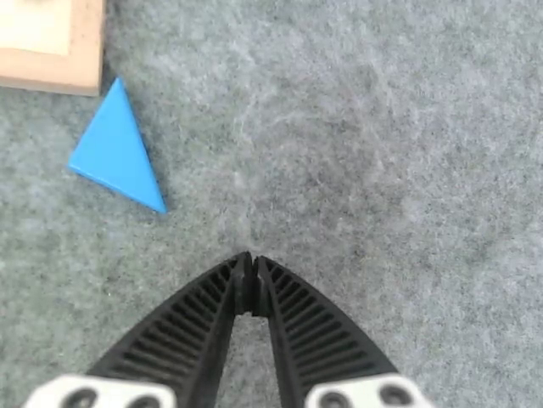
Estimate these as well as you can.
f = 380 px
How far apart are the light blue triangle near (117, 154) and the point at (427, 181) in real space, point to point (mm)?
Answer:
138 millimetres
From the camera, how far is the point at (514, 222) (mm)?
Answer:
198 millimetres
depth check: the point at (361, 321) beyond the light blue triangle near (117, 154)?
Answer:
yes
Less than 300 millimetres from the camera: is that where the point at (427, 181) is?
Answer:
yes
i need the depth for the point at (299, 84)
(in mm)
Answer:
168 millimetres
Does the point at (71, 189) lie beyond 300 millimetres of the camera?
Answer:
no
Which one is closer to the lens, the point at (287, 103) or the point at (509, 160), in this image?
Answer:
the point at (287, 103)
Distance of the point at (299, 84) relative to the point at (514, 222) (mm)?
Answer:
132 millimetres
